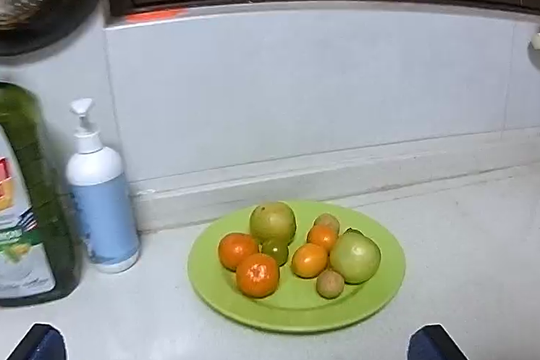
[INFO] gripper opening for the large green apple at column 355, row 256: 4.9 cm
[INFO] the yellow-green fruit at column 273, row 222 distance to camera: 47.0 cm
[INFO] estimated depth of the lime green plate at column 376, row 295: 39.4 cm
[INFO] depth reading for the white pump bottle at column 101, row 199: 42.8 cm
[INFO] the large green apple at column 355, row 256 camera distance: 40.8 cm
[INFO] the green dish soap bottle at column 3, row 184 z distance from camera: 36.0 cm
